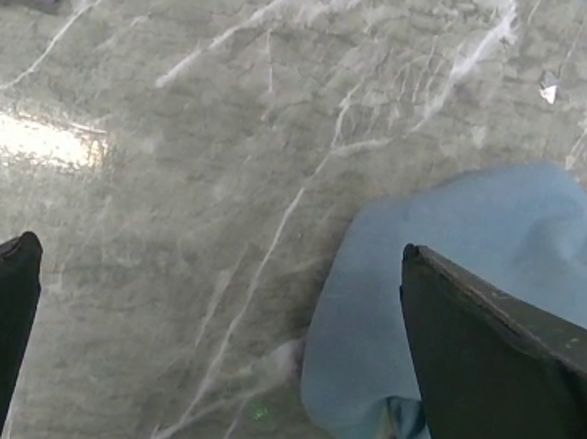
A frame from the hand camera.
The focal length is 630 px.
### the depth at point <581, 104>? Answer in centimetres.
33

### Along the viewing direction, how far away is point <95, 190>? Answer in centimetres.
25

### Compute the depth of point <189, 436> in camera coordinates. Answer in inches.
10

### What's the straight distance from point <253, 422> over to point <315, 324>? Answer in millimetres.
59

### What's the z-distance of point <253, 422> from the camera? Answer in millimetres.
275

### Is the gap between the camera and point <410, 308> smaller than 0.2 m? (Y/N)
Y

